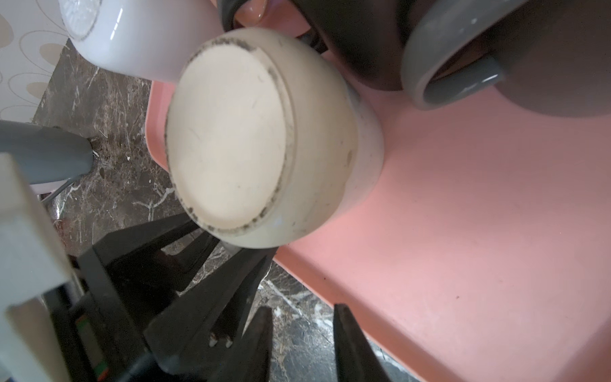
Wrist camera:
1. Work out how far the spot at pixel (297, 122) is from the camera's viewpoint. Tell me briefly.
Close to 71 mm.
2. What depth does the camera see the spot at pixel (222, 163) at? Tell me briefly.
Depth: 86 mm.
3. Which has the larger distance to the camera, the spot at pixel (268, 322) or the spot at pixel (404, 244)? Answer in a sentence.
That would be the spot at pixel (404, 244).
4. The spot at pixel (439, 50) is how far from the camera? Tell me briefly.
64 mm, roughly.
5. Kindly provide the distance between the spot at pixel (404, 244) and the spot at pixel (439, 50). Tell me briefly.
Just about 109 mm.
